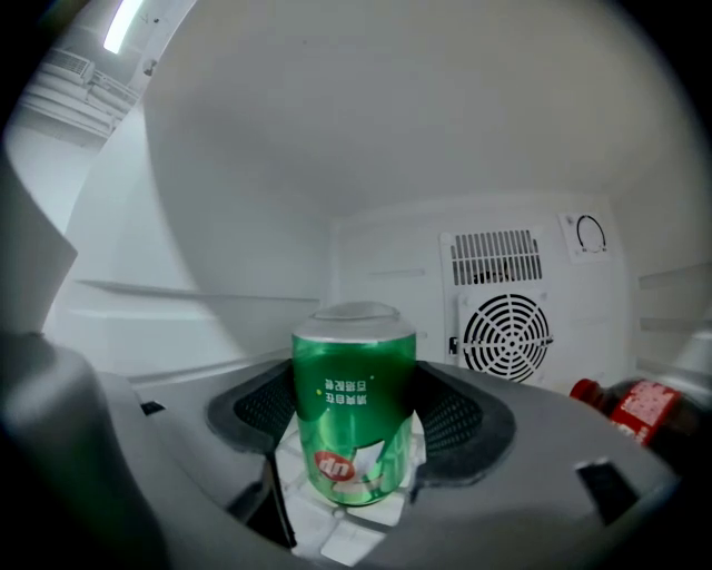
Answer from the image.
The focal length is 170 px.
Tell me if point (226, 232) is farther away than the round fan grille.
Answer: No.
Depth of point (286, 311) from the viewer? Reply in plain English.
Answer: Roughly 124 millimetres.
